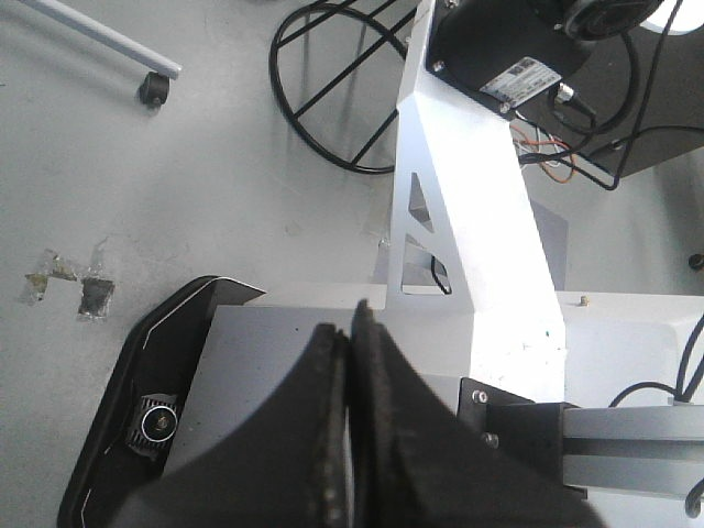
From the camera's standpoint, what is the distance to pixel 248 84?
121.3 cm

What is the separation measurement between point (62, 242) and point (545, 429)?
86.1 cm

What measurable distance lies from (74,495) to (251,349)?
1.143 ft

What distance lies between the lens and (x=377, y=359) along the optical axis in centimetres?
10.6

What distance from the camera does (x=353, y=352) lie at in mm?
121

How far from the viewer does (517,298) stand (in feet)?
1.638

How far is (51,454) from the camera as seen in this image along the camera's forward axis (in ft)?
2.734

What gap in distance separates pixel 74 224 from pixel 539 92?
2.644ft

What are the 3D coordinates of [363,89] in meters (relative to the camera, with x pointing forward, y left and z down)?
(1.413, -0.028, -0.392)

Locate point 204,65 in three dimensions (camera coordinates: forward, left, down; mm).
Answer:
(1161, 319, -373)

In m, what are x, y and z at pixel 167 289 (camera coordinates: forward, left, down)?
(0.985, 0.337, 0.091)

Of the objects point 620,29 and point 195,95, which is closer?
point 620,29

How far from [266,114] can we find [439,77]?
2.782ft

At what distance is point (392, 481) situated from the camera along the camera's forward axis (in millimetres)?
72

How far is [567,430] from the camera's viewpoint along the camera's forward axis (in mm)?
295

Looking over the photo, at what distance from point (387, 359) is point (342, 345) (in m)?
0.017

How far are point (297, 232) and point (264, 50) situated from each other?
44.6 cm

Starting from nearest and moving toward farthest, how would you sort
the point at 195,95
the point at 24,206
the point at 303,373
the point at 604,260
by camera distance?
the point at 303,373, the point at 24,206, the point at 195,95, the point at 604,260

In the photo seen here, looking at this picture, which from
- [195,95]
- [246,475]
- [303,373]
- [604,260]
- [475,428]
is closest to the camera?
[246,475]

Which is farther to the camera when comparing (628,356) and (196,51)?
(196,51)

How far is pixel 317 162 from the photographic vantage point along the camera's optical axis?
1.259 metres

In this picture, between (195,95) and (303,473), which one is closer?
(303,473)

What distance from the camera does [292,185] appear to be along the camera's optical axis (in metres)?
1.201
